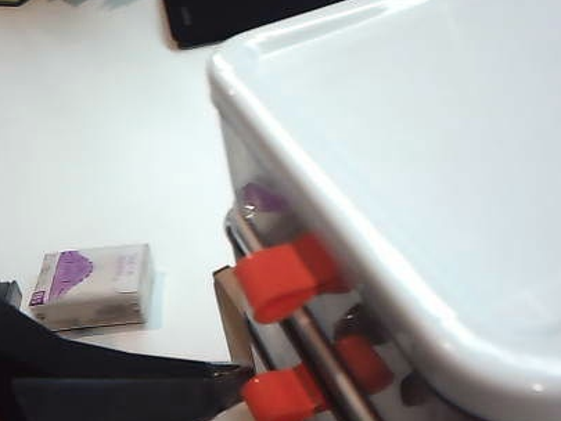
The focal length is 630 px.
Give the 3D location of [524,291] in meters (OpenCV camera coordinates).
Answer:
(0.039, 0.013, 0.105)

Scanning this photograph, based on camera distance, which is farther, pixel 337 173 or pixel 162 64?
pixel 162 64

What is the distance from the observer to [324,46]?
168mm

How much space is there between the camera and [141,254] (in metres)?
0.43

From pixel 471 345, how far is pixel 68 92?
66.1 cm

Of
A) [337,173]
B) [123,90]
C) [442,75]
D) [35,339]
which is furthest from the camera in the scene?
[123,90]

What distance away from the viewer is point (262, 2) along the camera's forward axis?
0.77m

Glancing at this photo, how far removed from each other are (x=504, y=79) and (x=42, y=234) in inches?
17.07

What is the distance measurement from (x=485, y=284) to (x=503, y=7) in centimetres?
10.1

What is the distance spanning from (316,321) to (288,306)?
0.065 feet

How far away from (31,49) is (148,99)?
23.3 centimetres

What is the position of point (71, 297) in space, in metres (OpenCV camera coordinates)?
(-0.137, 0.057, 0.405)

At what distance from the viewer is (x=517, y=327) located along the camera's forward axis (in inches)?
3.92

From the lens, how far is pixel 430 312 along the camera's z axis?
104 mm

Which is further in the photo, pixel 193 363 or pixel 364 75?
pixel 193 363

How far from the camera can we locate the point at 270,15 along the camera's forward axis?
0.74 metres

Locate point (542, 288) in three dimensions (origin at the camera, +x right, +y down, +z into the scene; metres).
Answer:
(0.042, 0.013, 0.105)

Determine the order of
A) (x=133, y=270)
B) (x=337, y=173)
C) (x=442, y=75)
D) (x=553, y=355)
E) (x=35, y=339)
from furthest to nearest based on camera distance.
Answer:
1. (x=133, y=270)
2. (x=35, y=339)
3. (x=442, y=75)
4. (x=337, y=173)
5. (x=553, y=355)

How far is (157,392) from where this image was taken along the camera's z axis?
0.596 ft

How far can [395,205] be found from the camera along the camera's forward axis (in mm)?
123

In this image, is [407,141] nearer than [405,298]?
No

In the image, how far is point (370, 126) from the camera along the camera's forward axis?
0.14 metres

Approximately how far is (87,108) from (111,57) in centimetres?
11.4
